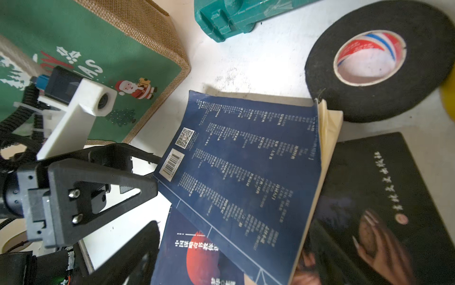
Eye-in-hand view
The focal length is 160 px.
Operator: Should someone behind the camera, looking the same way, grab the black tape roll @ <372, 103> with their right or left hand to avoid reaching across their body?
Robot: right
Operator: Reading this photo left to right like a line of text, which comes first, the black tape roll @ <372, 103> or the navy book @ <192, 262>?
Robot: the navy book
